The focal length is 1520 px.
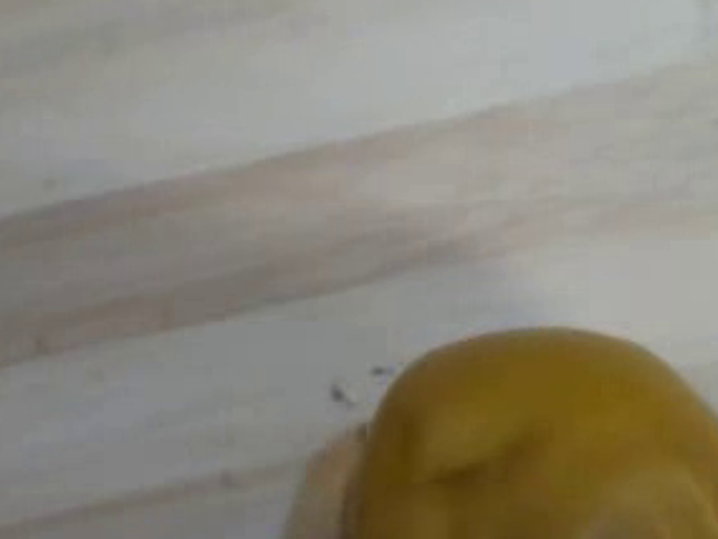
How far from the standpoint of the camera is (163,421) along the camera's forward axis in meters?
0.22

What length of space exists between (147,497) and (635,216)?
0.279 feet

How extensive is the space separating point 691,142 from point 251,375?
7.7cm

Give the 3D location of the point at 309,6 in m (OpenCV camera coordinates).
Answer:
(-0.008, -0.042, 0.247)

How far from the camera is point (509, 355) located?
17.7cm

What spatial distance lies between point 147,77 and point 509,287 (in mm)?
66

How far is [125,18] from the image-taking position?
0.24 metres

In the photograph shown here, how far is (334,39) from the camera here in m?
0.24

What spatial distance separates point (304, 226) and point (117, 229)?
0.03 meters

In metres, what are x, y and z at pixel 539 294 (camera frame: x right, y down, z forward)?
(0.027, 0.004, 0.232)

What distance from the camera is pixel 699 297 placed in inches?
9.16

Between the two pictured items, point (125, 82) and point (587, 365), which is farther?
point (125, 82)

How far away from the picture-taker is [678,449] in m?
0.16

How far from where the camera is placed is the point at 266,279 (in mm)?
232

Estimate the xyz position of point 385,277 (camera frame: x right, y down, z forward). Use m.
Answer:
(0.004, 0.001, 0.232)

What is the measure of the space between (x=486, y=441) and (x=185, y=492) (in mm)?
69

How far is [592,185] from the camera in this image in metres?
0.24

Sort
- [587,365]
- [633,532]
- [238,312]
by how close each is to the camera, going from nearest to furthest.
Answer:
[633,532], [587,365], [238,312]

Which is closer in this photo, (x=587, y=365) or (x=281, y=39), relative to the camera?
(x=587, y=365)

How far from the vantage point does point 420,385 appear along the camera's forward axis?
17.7 cm

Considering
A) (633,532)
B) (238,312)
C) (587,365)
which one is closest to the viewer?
(633,532)

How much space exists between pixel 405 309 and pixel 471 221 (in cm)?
1.8

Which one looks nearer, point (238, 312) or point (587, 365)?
point (587, 365)
